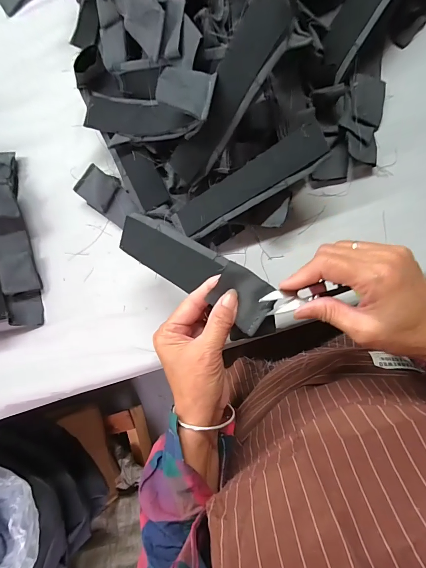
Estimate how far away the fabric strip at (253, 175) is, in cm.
36.2
